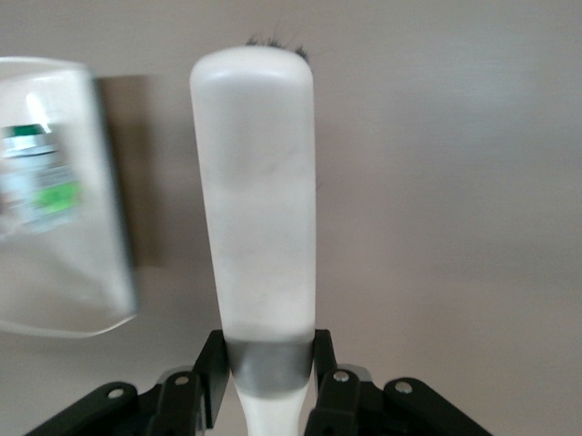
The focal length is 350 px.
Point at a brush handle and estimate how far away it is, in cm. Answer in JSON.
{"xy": [251, 91], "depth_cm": 11.8}
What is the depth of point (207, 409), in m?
0.122
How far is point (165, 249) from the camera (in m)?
0.343
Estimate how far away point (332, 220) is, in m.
0.312
